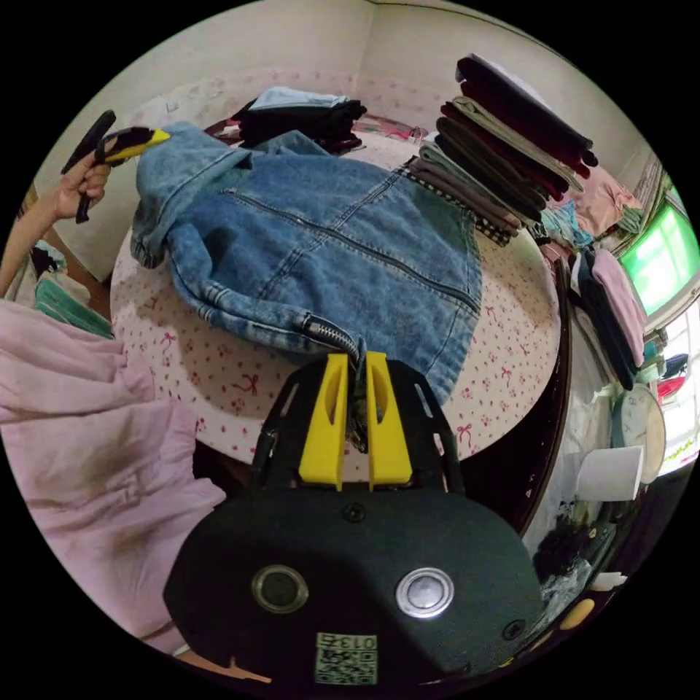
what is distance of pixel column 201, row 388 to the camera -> 21.2 centimetres
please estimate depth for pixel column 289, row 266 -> 26.5 centimetres
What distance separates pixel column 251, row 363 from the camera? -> 23.1 centimetres
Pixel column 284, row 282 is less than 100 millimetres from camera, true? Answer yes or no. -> no
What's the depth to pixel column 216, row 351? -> 22.9 centimetres
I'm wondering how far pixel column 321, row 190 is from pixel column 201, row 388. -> 43.2 centimetres
